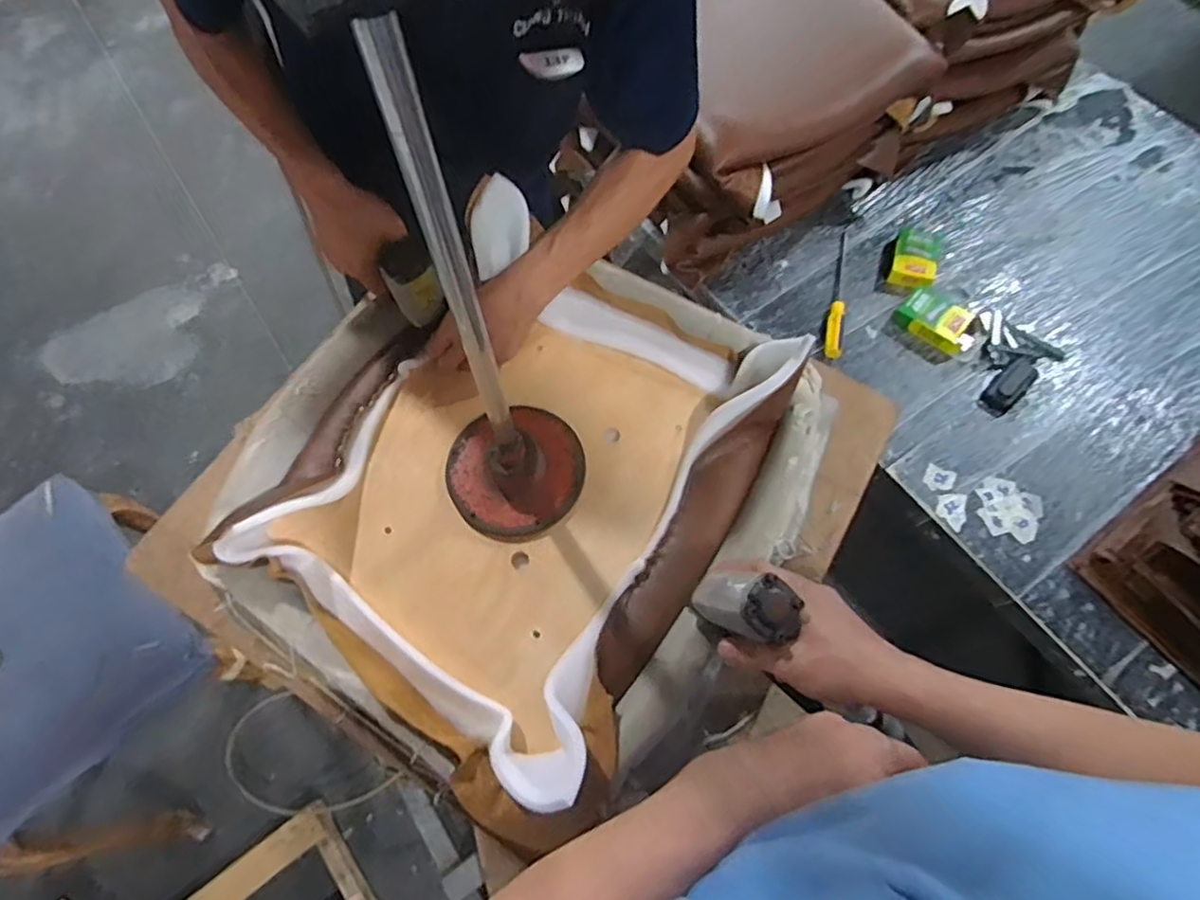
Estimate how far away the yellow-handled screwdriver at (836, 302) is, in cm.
119.2
